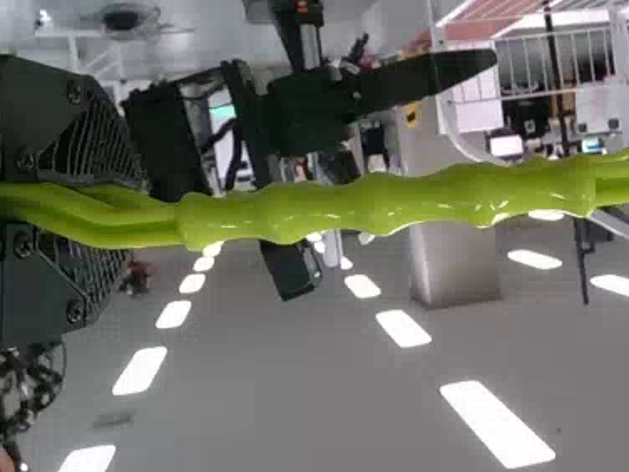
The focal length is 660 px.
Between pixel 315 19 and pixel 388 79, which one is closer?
pixel 388 79

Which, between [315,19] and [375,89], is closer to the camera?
[375,89]

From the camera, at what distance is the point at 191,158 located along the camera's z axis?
1.547 ft

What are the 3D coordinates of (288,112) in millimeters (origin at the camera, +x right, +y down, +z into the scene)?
(-17, -84, 444)

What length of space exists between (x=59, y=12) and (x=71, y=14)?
0.068m

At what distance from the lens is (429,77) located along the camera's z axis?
1.497ft

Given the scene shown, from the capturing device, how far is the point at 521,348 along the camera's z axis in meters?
4.384

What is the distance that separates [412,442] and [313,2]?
7.401 ft

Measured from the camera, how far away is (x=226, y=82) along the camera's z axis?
0.461 m

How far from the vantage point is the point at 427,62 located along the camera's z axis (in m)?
0.457

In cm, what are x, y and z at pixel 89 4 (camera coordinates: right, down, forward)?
(-115.2, -119.5, 339.1)

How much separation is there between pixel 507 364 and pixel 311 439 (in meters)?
1.379

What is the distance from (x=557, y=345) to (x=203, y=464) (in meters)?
2.377

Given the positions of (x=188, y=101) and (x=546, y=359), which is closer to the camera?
(x=188, y=101)

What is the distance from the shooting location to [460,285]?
223.10 inches

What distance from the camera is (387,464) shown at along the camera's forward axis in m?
3.319

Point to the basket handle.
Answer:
[378, 203]

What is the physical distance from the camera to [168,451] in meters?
3.866
